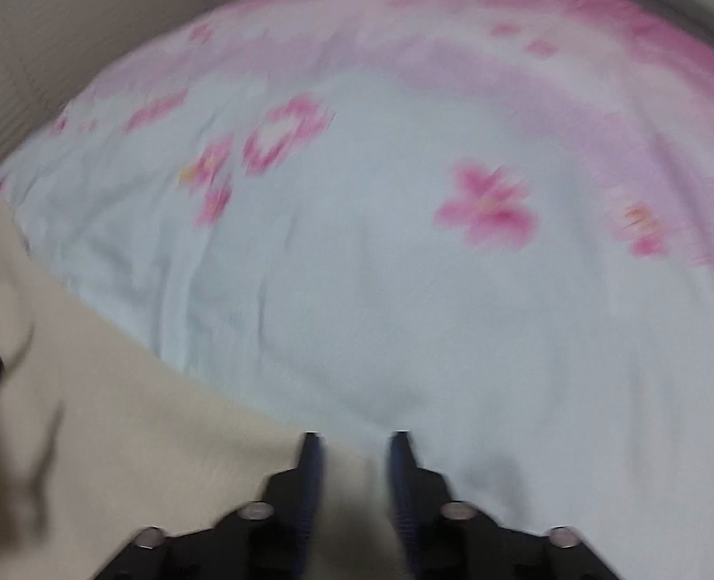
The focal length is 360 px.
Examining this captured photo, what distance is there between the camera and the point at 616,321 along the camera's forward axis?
137 mm

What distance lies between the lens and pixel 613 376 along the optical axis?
126 millimetres

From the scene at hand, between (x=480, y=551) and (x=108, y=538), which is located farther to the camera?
(x=108, y=538)

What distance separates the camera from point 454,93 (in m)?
0.225

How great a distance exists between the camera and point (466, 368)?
13.6 centimetres

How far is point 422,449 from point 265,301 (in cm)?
9.5

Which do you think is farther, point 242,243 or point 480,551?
point 242,243

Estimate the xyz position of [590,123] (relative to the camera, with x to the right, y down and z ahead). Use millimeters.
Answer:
(179, -138, 217)

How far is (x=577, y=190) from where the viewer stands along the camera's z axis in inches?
6.89

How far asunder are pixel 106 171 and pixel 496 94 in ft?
1.105

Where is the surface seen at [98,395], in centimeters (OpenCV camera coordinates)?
(-13.7, 5.0, 14.9)

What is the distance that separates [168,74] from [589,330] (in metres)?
0.619

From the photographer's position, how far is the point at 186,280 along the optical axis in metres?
0.188

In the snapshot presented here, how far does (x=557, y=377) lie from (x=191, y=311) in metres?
0.178

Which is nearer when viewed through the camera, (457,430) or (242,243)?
(457,430)

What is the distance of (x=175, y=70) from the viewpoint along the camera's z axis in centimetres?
44.3

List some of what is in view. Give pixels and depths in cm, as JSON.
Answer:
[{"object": "pants", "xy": [116, 412], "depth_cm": 14.1}]

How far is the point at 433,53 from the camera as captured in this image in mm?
271
